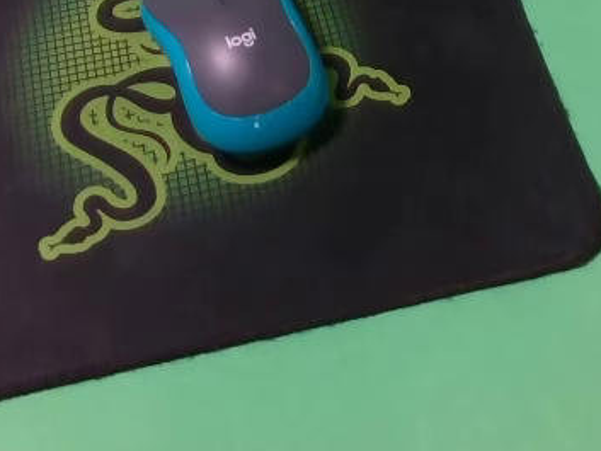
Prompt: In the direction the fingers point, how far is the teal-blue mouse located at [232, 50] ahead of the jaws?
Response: roughly 0.237 meters

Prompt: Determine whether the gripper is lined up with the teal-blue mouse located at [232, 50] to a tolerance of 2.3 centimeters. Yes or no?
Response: no

